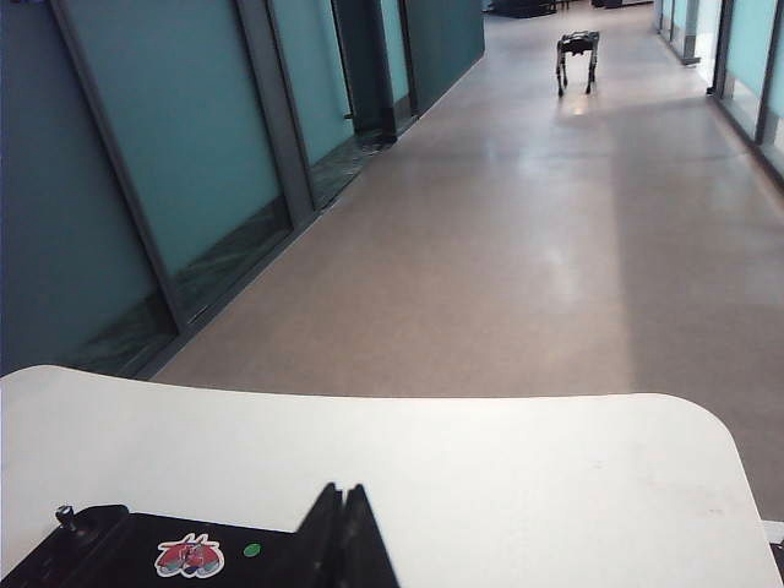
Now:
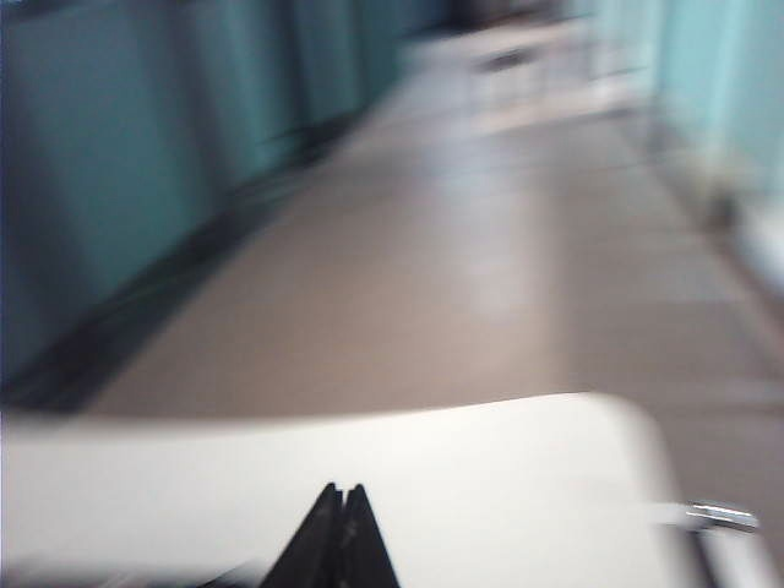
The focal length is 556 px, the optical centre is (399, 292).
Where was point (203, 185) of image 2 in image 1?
[280, 160]
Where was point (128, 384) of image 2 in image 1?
[201, 347]
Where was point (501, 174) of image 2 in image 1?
[579, 161]
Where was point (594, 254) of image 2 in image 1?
[675, 249]
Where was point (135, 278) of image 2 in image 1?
[212, 247]
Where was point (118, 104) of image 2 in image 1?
[205, 78]
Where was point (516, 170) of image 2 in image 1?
[595, 157]
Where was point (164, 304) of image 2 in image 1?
[238, 274]
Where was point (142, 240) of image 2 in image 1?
[221, 211]
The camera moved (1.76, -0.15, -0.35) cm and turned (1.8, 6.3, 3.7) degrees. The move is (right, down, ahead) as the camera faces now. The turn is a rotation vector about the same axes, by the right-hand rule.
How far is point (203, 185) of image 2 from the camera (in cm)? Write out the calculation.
Match in image 1: (280, 160)
Lens distortion: small
Without the rotation = (280, 160) rotated by (-1.8, -6.3, -3.7) degrees = (207, 185)
Parallax in x = 207 - 203 = 4 px, too small to triangulate
Depth ≈ 239.7 cm
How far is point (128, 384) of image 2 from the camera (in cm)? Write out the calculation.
Match in image 1: (201, 347)
Lens distortion: small
Without the rotation = (201, 347) rotated by (-1.8, -6.3, -3.7) degrees = (133, 383)
Parallax in x = 133 - 128 = 5 px, too small to triangulate
Depth ≈ 184.4 cm
